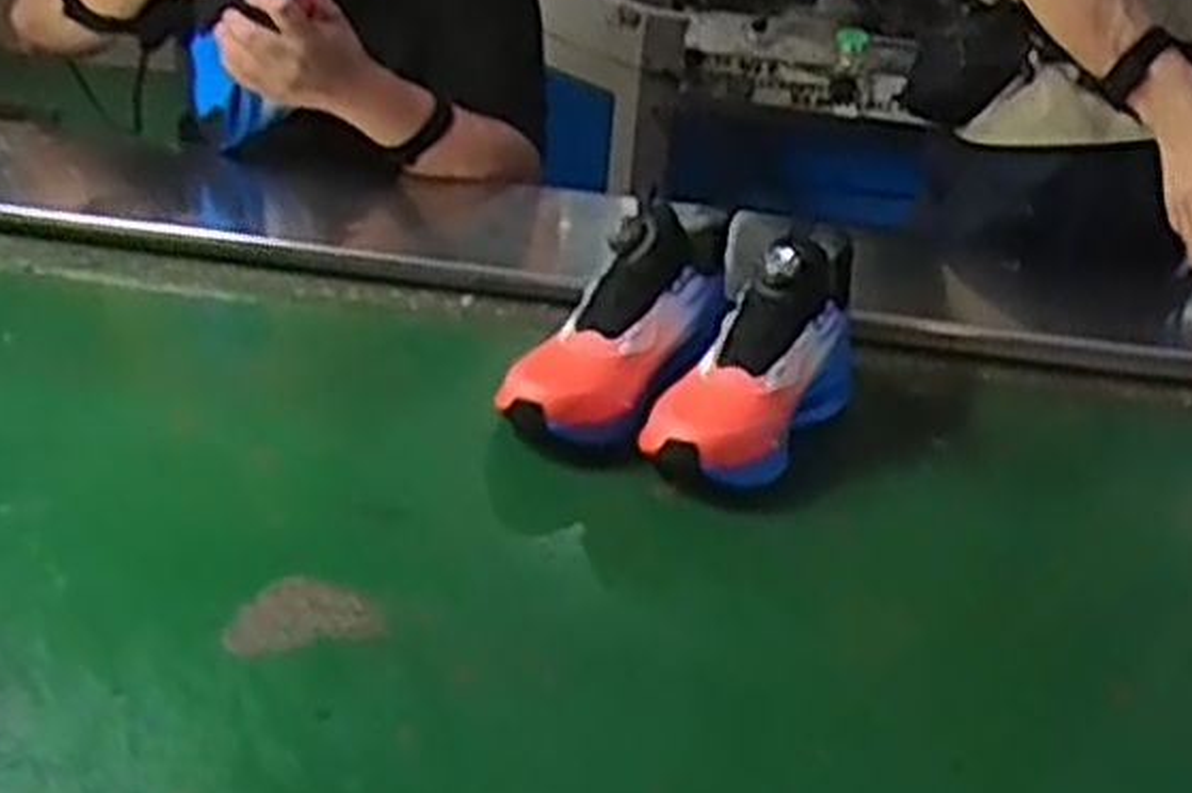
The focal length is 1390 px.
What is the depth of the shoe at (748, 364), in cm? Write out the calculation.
Edge pixels: (848, 237), (675, 481)
True size across the line of sight ~ 21.2 cm
Size in pixels = sqrt((848 - 675)**2 + (481 - 237)**2) = 299 px
Depth = focal length * true size / size in pixels = 1390 * 21.2 / 299 = 98.6 cm
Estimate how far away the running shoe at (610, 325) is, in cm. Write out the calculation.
Edge pixels: (723, 216), (545, 445)
True size across the line of sight ~ 20.9 cm
Size in pixels = sqrt((723 - 545)**2 + (445 - 216)**2) = 290 px
Depth = focal length * true size / size in pixels = 1390 * 20.9 / 290 = 100.2 cm
